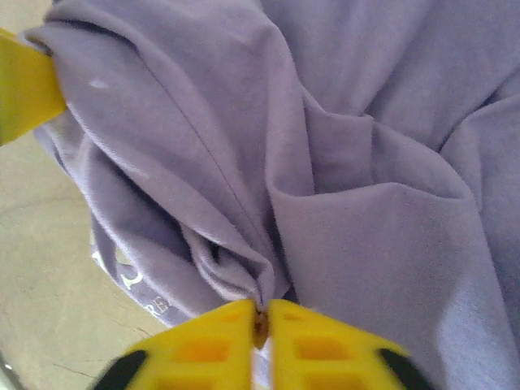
For alignment with the lavender fabric at (261, 148), how much vertical motion in the tool frame does the gripper need?
Options: down: 3.4 cm | up: 3.4 cm
up: 3.4 cm
Along the approach axis, how far is the lavender fabric at (261, 148) ahead of the jaws?
Options: 7.8 cm | 5.4 cm
5.4 cm
